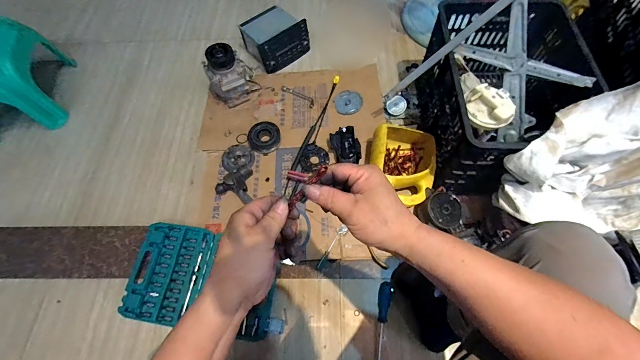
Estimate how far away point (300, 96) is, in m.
1.029
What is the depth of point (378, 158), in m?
0.782
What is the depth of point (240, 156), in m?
0.916
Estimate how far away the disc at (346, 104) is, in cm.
101.3
